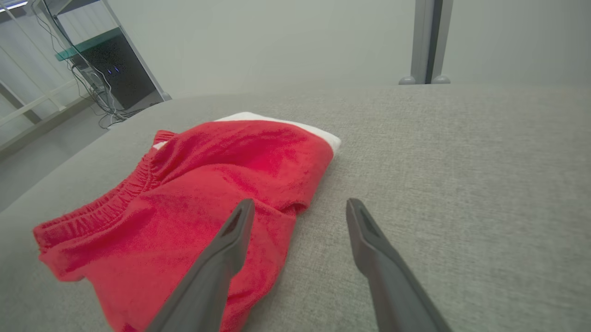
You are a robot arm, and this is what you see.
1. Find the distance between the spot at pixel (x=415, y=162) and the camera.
Around 0.166 m.
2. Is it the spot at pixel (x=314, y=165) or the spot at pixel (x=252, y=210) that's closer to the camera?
It's the spot at pixel (x=252, y=210).
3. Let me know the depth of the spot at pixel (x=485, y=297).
The camera is 0.099 m from the spot at pixel (x=485, y=297).
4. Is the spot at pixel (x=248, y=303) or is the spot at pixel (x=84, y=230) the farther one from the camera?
Farther: the spot at pixel (x=84, y=230)
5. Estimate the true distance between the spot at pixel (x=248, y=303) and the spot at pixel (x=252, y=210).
My estimate is 0.047 m.
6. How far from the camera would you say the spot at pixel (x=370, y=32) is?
The spot at pixel (x=370, y=32) sits about 0.521 m away.
